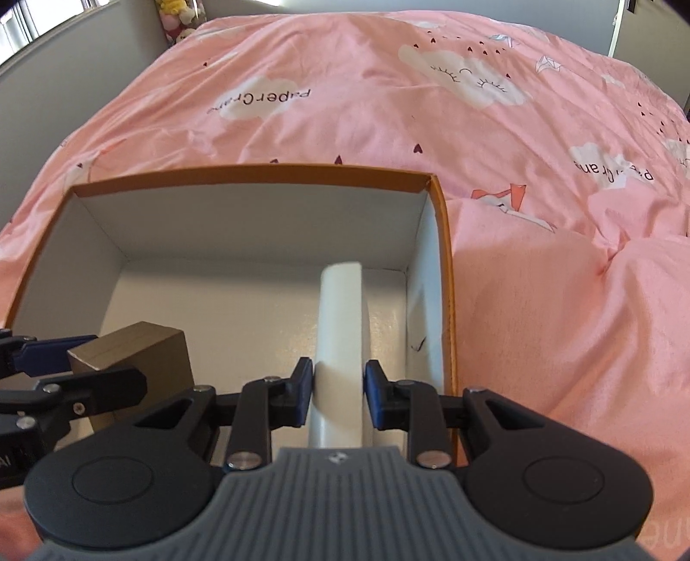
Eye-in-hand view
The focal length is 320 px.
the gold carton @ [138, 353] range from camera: 0.13 m
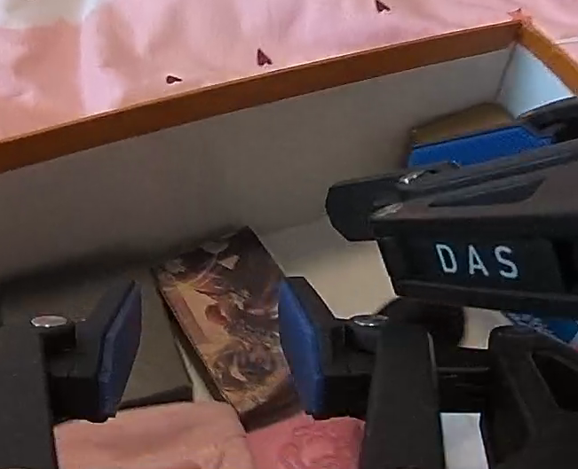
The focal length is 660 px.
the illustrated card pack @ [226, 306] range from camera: 0.31 m
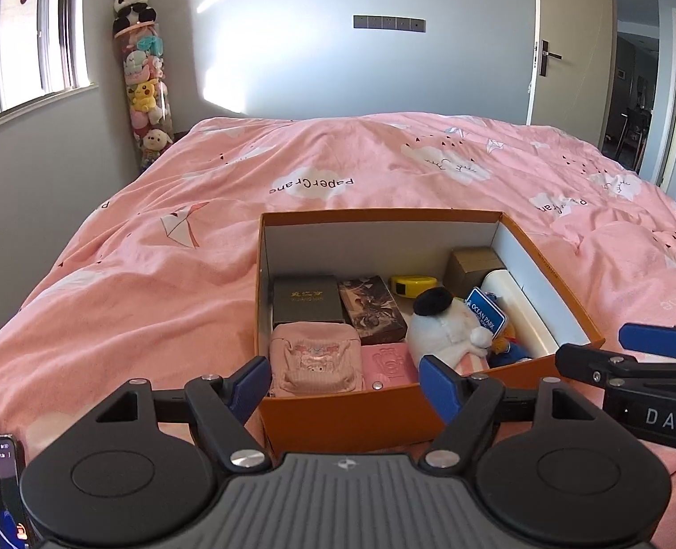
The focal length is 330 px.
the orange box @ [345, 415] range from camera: 0.21 m
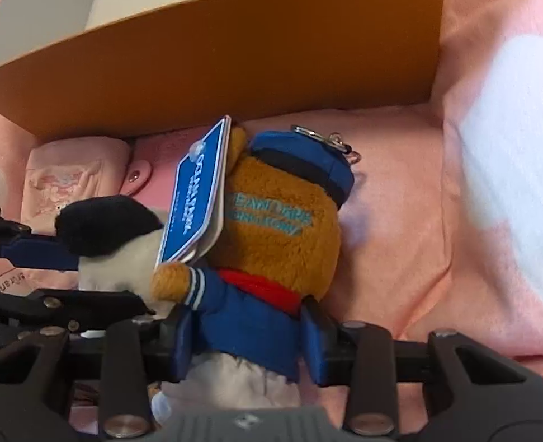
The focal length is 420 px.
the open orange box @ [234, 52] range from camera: 0.21 m
